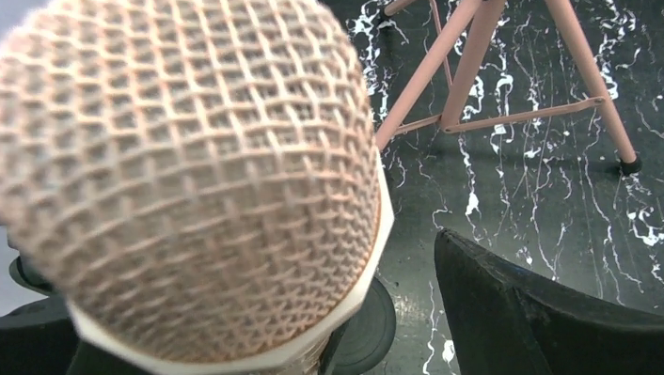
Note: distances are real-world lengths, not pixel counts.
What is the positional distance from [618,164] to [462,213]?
19.8 centimetres

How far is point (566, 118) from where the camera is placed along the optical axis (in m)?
0.50

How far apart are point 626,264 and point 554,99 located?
215mm

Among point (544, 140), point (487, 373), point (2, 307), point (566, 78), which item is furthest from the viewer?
point (566, 78)

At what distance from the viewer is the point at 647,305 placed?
407mm

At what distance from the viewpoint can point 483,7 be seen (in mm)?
303

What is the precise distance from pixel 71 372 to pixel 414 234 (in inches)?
16.21

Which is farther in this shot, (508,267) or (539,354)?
(508,267)

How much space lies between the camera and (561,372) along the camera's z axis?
0.216 feet

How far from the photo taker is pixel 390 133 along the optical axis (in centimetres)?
34.1

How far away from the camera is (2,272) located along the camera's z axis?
36.6 centimetres

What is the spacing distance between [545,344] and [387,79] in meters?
0.50

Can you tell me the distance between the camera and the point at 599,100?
1.186 ft

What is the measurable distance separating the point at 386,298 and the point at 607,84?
1.312 feet

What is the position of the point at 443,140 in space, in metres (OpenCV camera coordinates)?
(0.137, -0.058, 0.497)

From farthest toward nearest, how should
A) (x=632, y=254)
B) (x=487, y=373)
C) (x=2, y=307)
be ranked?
(x=632, y=254) > (x=2, y=307) > (x=487, y=373)

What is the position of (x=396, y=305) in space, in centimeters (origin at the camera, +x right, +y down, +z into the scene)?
(6.7, 12.3, 42.3)

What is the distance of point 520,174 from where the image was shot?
0.47 m

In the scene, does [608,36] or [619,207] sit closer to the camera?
[619,207]

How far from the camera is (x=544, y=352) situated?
0.07 meters

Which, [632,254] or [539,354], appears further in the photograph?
[632,254]

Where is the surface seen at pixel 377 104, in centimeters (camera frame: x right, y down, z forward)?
(5.9, -10.7, 52.4)

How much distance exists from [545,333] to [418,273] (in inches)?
14.72
